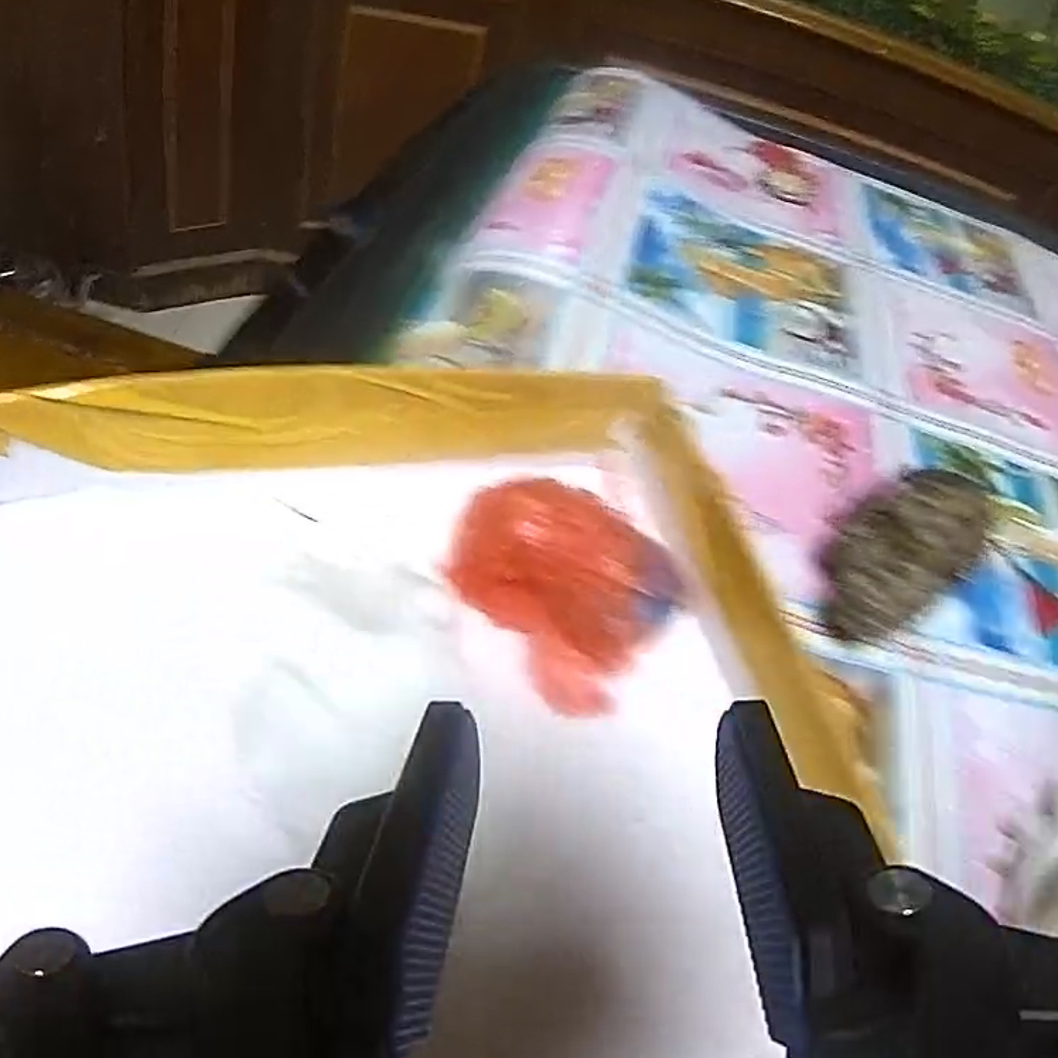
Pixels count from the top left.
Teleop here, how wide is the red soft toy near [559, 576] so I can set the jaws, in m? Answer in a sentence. A gripper closing on the red soft toy near [559, 576] needs an opening of about 0.064 m.
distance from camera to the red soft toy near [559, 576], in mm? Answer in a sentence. The red soft toy near [559, 576] has a depth from the camera of 236 mm.
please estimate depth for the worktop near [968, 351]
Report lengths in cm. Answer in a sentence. The worktop near [968, 351] lies at roughly 46.4 cm from the camera.
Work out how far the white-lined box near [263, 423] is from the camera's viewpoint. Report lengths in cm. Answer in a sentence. In camera coordinates, the white-lined box near [263, 423] has a depth of 24.2 cm.
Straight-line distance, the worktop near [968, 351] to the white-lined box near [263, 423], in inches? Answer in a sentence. Measured in 3D, the distance from the worktop near [968, 351] to the white-lined box near [263, 423] is 15.2 in.
